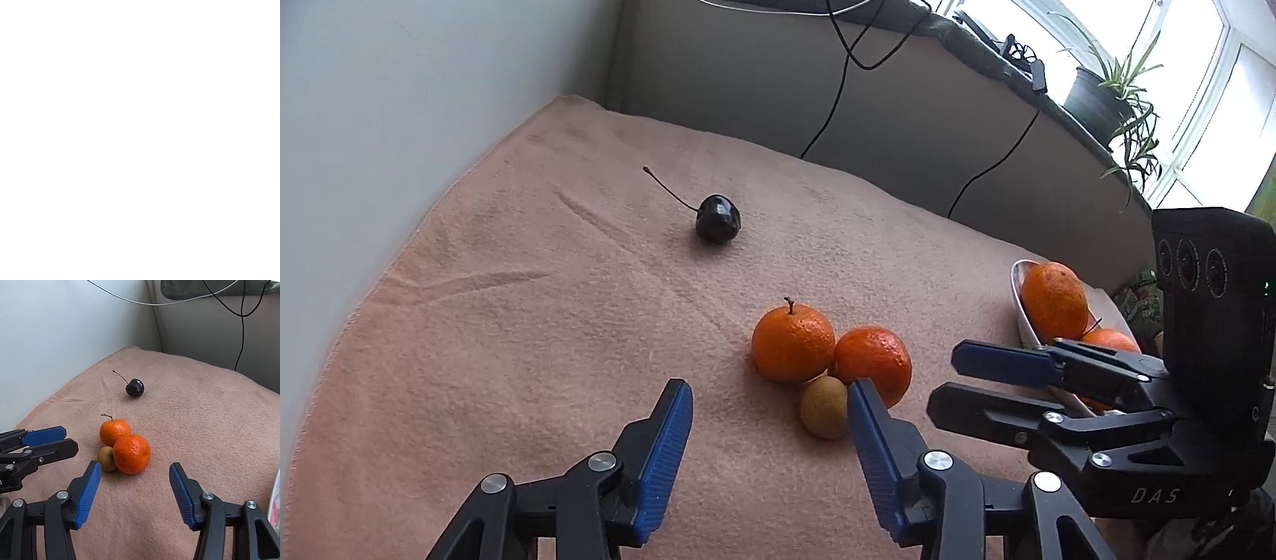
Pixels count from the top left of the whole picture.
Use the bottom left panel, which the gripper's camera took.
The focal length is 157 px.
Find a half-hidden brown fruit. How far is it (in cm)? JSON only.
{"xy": [106, 458], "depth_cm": 16.1}
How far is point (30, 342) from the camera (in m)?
0.218
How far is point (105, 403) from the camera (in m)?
0.252
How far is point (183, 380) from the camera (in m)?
0.237
